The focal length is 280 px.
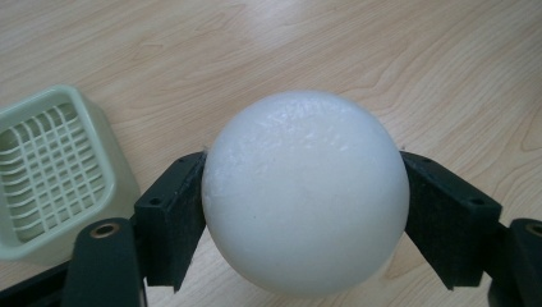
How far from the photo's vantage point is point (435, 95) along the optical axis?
0.801ft

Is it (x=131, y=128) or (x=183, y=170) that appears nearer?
(x=183, y=170)

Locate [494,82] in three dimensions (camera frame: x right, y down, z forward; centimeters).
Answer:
(20.0, -6.4, 24.7)

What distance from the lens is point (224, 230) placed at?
78 mm

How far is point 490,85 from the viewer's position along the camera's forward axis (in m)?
0.246

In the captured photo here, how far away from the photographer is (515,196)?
20.5 cm

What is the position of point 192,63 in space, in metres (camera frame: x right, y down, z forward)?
(-0.076, -0.088, 0.268)

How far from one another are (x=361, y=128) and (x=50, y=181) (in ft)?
0.762

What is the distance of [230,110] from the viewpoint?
24.5cm

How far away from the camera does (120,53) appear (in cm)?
27.7

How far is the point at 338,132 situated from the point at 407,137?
0.177m

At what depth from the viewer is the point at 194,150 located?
9.08 inches

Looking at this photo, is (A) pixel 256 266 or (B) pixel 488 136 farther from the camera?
(B) pixel 488 136

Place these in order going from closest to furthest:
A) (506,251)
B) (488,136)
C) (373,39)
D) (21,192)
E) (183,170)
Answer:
(506,251)
(183,170)
(21,192)
(488,136)
(373,39)

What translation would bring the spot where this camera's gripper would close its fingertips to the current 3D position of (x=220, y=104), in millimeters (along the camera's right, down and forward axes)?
(-55, -52, 134)

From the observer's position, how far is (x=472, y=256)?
0.224ft

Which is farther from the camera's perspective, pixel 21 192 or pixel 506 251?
pixel 21 192

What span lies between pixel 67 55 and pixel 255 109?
290mm

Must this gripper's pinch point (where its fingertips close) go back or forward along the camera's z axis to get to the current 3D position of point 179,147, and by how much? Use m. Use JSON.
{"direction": "forward", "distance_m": 0.119}

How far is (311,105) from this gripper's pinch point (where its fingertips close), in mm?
37

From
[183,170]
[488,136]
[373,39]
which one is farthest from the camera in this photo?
[373,39]

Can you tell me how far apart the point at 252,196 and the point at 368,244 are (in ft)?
0.112

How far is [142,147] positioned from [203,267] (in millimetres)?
112

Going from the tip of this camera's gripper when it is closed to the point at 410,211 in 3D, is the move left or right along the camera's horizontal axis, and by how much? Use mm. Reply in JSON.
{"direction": "right", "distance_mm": 35}

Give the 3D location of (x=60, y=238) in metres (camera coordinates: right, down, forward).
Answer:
(-0.135, 0.054, 0.176)

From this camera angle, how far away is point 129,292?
4.8cm
